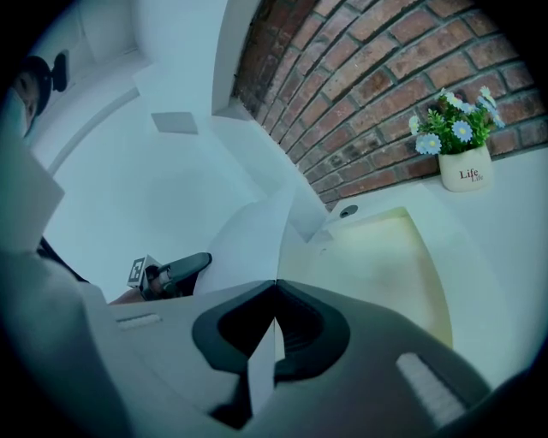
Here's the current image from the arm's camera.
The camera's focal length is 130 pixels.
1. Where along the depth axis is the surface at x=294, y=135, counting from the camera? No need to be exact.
0.44 m
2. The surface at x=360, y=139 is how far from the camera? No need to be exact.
0.30 m
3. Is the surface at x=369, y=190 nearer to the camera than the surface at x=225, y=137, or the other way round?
The surface at x=369, y=190
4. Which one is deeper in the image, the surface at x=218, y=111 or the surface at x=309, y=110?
The surface at x=218, y=111
